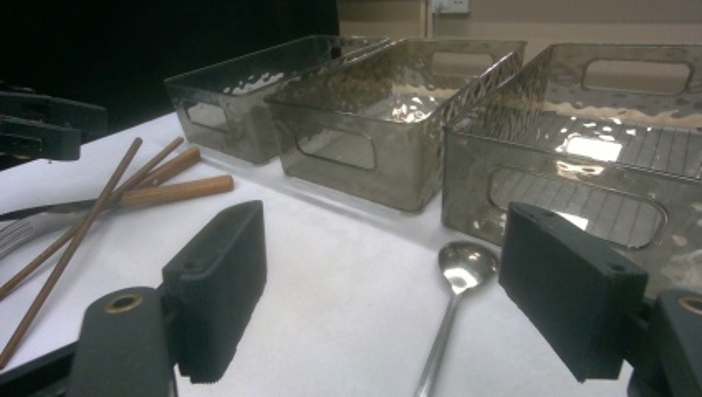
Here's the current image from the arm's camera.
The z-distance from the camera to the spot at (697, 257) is 7 in.
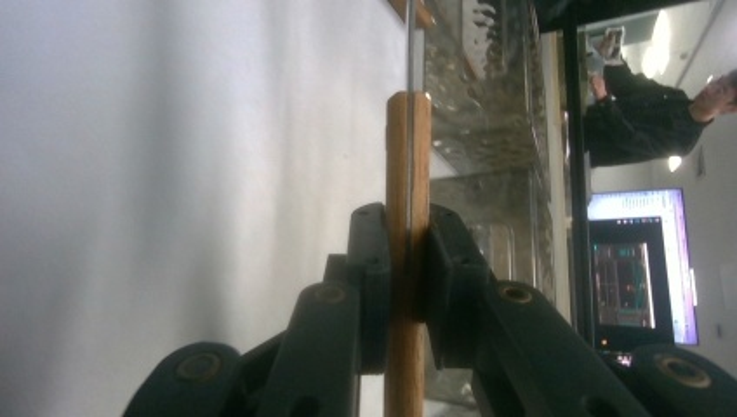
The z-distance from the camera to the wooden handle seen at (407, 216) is 4 in.
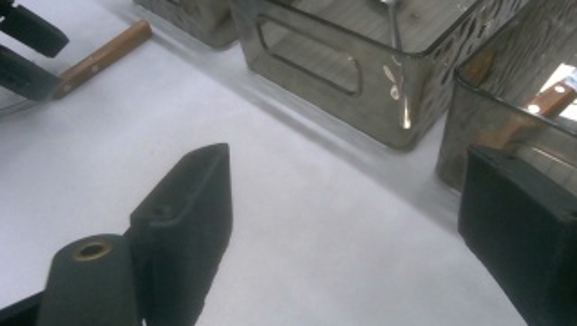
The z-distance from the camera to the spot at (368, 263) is 8 in.
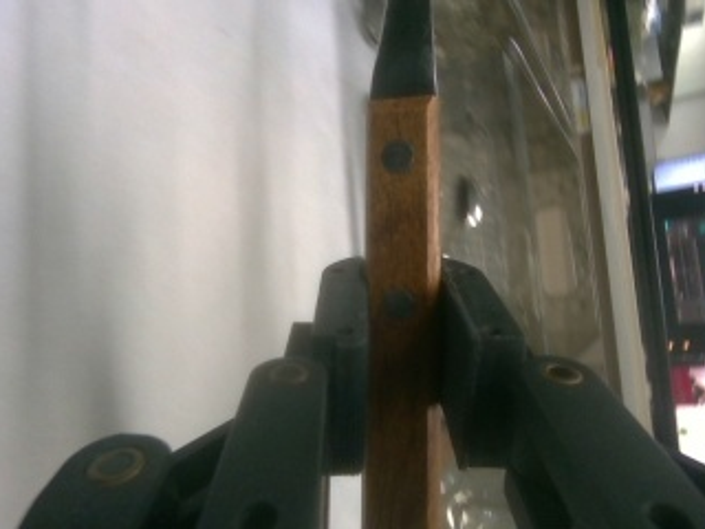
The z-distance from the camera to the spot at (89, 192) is 5 in.
